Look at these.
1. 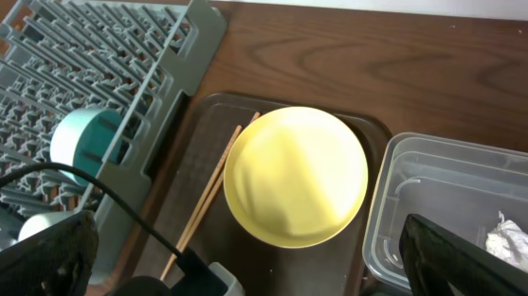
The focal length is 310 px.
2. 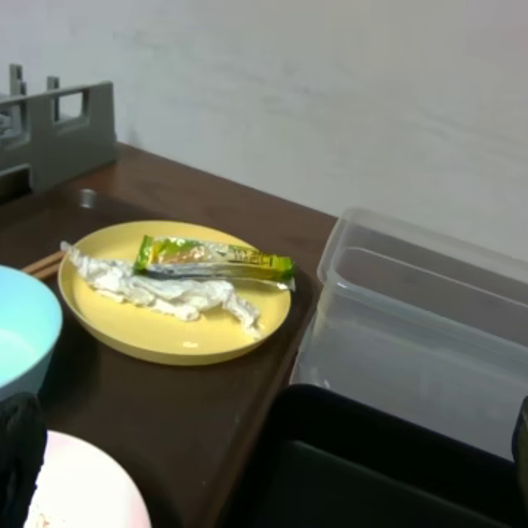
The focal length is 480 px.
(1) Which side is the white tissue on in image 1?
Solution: Right.
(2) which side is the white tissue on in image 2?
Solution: Left.
